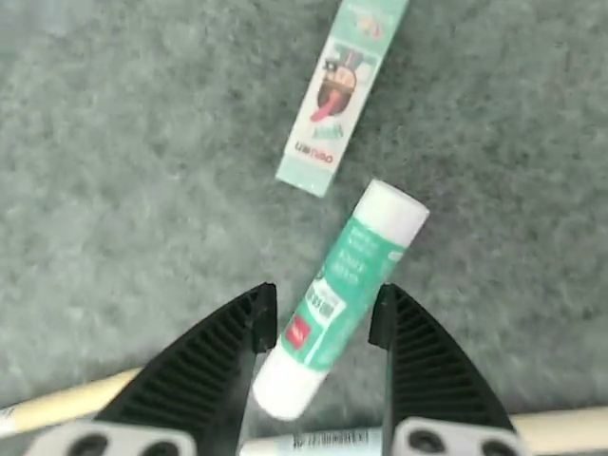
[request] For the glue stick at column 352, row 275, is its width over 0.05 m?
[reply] no
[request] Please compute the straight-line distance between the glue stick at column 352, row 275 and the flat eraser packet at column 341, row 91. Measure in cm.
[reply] 5.4 cm
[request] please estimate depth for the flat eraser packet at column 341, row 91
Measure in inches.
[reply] 4.9 in
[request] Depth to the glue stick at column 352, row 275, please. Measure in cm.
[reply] 12.8 cm
